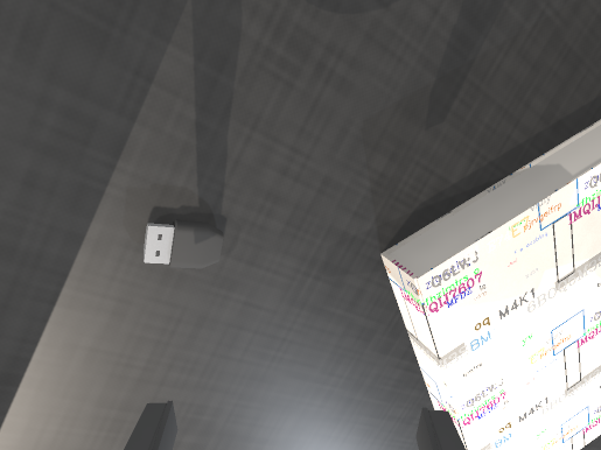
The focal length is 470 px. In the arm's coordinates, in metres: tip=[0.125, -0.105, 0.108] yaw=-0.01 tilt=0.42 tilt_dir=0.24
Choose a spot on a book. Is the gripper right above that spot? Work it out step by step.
Book: pixel (542, 301)
Spot straight below the gripper: (231, 300)
Error right in the picture ≈ 0.147 m
Error up in the picture ≈ -0.019 m
Picture right, in the arm's axes = (cos(yaw), sin(yaw)) = (cos(-0.01), sin(-0.01)) = (1.000, -0.010)
Picture up, in the arm's axes = (-sin(yaw), cos(yaw)) = (0.010, 1.000)
Move = error right · picture right + error up · picture up = 0.147 · (1.000, -0.010) + (-0.019) · (0.010, 1.000) = (0.147, -0.020) m
New position = tip + move = (0.125, -0.105) + (0.147, -0.020) = (0.272, -0.125) m
Distance to move = √(0.147² + (-0.020)²) = 0.148 m
Lined up (within 0.02 m)? 0.148 ≥ 0.02, so no
